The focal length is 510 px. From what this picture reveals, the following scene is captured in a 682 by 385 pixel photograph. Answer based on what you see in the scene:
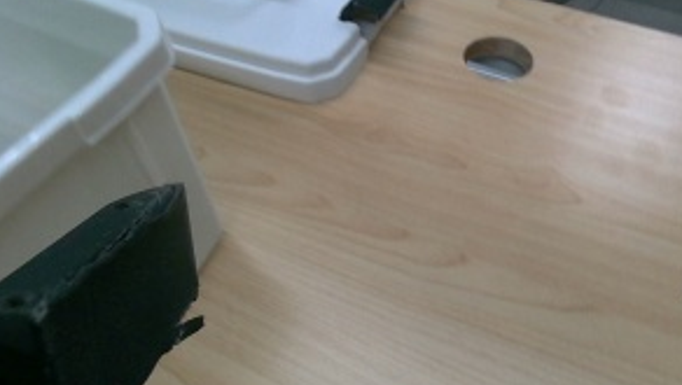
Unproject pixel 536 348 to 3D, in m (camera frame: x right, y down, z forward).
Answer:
(0.089, 0.072, 0.226)

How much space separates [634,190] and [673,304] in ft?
0.227

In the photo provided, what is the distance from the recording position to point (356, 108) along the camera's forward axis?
0.328 metres

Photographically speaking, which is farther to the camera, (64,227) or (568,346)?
(568,346)

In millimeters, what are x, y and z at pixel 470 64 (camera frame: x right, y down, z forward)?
(95, -94, 361)

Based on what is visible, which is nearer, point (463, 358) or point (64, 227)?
point (64, 227)

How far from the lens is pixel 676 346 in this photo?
0.219 meters

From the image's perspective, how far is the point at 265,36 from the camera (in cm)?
33.6

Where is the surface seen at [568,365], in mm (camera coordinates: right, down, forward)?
(102, 78, 220)

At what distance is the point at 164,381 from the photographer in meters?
0.237

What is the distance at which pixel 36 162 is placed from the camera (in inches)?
5.93

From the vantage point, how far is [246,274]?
265 mm

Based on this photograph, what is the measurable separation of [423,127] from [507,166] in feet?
0.191

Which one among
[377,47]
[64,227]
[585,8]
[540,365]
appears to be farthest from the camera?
[585,8]

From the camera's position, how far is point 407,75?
34.3 centimetres

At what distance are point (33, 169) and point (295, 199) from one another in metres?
0.152

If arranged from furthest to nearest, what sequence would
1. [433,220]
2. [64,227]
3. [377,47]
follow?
1. [377,47]
2. [433,220]
3. [64,227]

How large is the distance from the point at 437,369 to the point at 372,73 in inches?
7.99

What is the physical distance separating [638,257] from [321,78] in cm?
21.0

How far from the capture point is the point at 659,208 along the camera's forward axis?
0.262 meters

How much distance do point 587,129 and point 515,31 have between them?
0.106 meters

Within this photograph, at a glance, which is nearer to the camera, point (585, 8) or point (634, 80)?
point (634, 80)

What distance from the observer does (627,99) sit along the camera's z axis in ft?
1.029
